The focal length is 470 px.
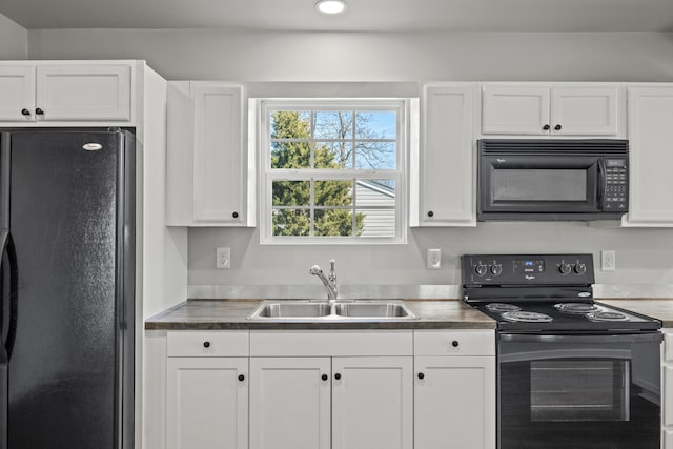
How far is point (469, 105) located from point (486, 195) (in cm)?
48

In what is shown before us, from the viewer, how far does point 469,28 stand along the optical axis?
2746 millimetres

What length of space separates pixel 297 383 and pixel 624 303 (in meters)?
1.90

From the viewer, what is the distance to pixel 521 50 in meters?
2.79

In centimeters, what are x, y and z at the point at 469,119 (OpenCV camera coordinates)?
(70, -55, 246)

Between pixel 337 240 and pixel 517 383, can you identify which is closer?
pixel 517 383

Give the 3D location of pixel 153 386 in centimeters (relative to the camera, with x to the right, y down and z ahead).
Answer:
(-83, 73, 213)

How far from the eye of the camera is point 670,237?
9.10 feet

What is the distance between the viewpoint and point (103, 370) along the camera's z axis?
2012 mm

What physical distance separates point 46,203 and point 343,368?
4.78ft

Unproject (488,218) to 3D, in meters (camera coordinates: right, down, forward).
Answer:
(0.80, -0.03, 2.46)

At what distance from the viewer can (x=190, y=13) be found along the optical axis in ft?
8.43

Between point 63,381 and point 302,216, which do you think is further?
point 302,216

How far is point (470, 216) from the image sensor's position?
2.47 metres

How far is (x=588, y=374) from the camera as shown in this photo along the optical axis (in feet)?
6.82

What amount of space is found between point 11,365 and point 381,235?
1932 mm

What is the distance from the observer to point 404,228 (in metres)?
2.80

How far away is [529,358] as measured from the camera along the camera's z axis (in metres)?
2.08

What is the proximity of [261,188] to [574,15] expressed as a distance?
200 cm

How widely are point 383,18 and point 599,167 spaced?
55.2 inches

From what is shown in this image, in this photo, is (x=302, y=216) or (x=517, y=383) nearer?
(x=517, y=383)
